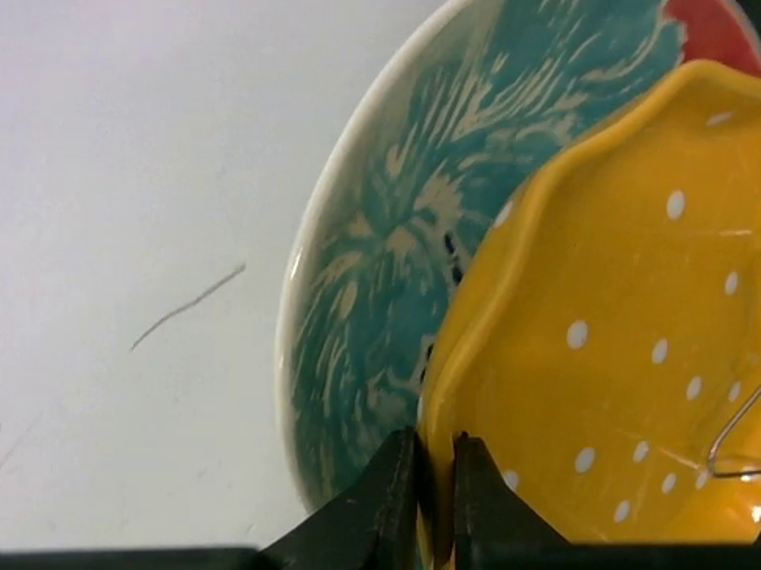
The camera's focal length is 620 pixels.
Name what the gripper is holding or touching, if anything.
The rim of a yellow dish with white dots.
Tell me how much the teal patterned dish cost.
Can't tell from the photo.
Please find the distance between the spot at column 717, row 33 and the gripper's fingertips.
~15.2 cm
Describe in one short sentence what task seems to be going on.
The gripper seems to be picking up or placing a yellow polka-dot dish on top of a teal patterned one.
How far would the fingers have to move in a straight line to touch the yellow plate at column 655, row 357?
~8.2 cm
